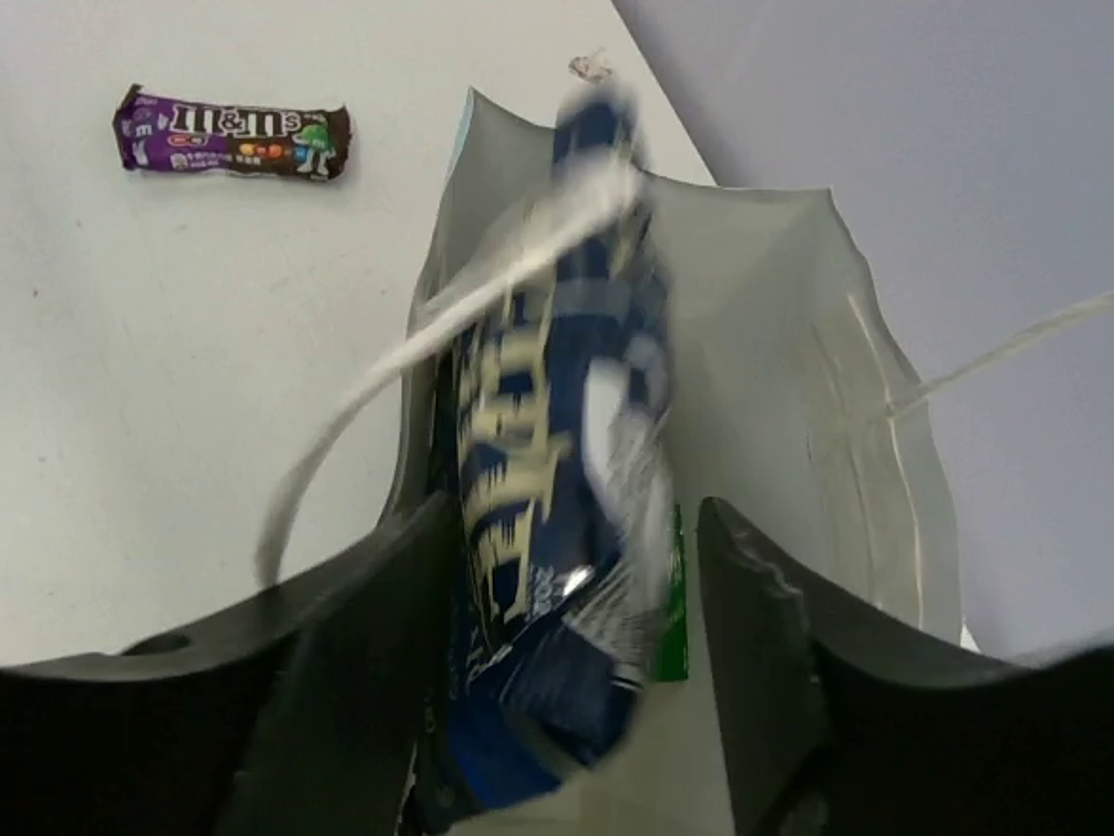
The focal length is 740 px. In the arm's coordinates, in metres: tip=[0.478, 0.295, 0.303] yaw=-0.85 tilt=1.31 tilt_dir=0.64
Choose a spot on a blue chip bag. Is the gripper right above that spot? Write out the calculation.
Blue chip bag: pixel (550, 535)
Where the gripper would land: (575, 514)
Offset right in the image ≈ -0.009 m
Offset up in the image ≈ -0.010 m
Image right, in the arm's axes = (cos(yaw), sin(yaw)) = (cos(-0.85), sin(-0.85)) = (0.660, -0.751)
Image up, in the arm's axes = (-sin(yaw), cos(yaw)) = (0.751, 0.660)
Move = offset right * image right + offset up * image up = -0.009 * (0.660, -0.751) + (-0.010) * (0.751, 0.660) = (-0.013, 0.000) m
New position = tip + move = (0.478, 0.295) + (-0.013, 0.000) = (0.465, 0.295) m
Length of the move = sqrt((-0.013)^2 + 0.000^2) = 0.013 m
Lined up (within 0.02 m)? 0.013 < 0.02, so yes
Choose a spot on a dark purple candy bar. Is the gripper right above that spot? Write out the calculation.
Dark purple candy bar: pixel (232, 133)
Where the gripper would land: (575, 514)
Offset right in the image ≈ -0.155 m
Offset up in the image ≈ 0.295 m
Image right, in the arm's axes = (cos(yaw), sin(yaw)) = (cos(-0.85), sin(-0.85)) = (0.660, -0.751)
Image up, in the arm's axes = (-sin(yaw), cos(yaw)) = (0.751, 0.660)
Move = offset right * image right + offset up * image up = -0.155 * (0.660, -0.751) + 0.295 * (0.751, 0.660) = (0.119, 0.311) m
New position = tip + move = (0.478, 0.295) + (0.119, 0.311) = (0.597, 0.606) m
Length of the move = sqrt(0.119^2 + 0.311^2) = 0.333 m
Lined up (within 0.02 m)? 0.333 >= 0.02, so no
